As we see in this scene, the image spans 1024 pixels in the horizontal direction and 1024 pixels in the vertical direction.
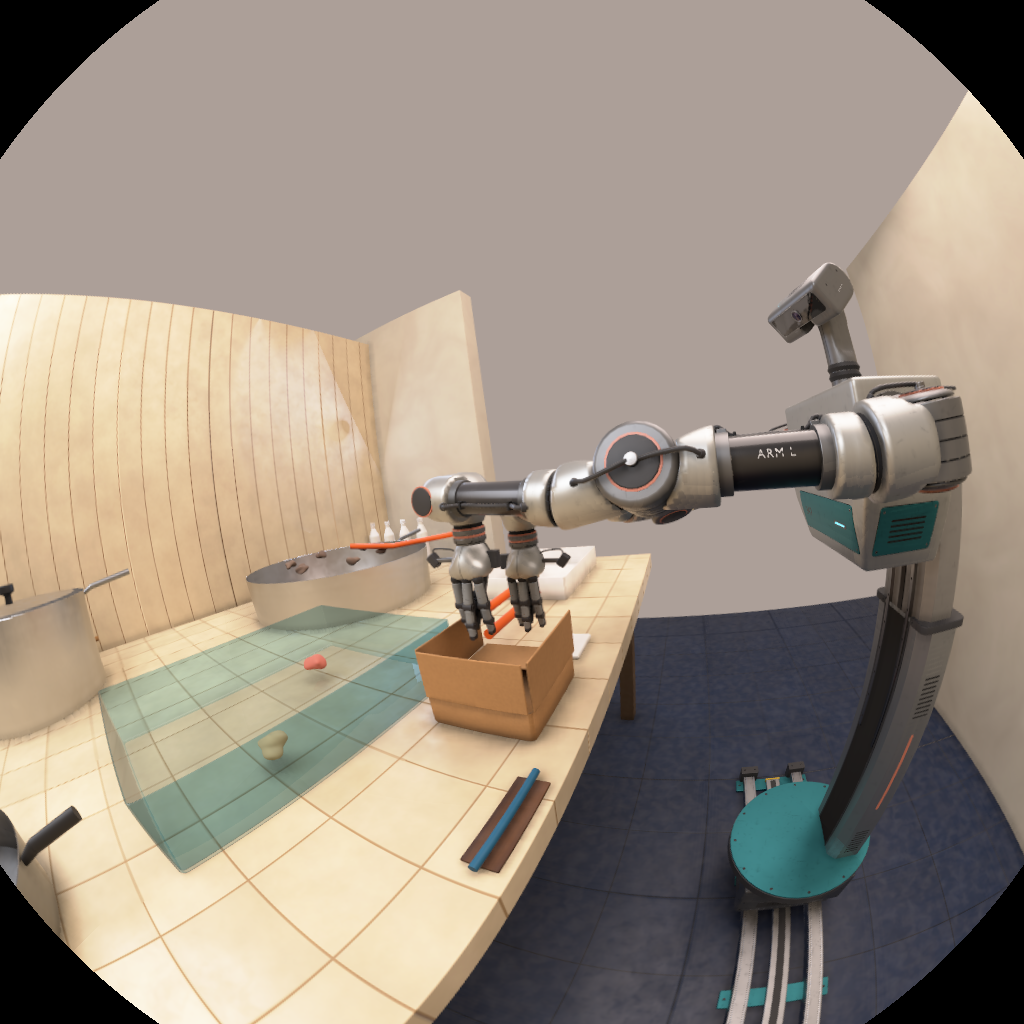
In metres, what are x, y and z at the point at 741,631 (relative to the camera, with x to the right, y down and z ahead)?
(1.629, 0.848, 2.224)

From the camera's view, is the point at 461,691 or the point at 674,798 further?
the point at 674,798

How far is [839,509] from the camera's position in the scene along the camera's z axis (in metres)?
0.419

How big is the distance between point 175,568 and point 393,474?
5.230 ft

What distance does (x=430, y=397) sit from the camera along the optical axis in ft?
7.649

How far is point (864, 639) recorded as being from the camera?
1543 millimetres

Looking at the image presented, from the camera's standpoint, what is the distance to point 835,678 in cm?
135.3

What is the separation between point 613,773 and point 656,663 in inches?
38.92

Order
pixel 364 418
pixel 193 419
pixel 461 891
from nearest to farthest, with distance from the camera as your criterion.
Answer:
1. pixel 461 891
2. pixel 193 419
3. pixel 364 418

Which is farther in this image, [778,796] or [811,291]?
[778,796]

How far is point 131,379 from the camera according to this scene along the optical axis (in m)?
1.003

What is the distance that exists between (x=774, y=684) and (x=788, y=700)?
0.566 feet

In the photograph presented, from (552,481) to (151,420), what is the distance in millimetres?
1891

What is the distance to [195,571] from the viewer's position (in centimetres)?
132.2

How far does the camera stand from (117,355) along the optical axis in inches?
35.88

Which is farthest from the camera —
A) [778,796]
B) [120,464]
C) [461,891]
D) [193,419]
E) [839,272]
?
[193,419]

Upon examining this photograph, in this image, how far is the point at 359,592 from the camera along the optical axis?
3.926 ft

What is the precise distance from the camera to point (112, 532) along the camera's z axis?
0.943 meters

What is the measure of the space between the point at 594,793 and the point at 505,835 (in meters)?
1.182

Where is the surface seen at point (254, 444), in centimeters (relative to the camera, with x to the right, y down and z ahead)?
(-139.9, -36.7, 168.2)

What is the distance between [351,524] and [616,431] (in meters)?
2.240

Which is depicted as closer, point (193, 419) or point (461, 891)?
point (461, 891)

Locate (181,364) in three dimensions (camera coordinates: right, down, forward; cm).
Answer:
(-164.6, -73.4, 124.7)
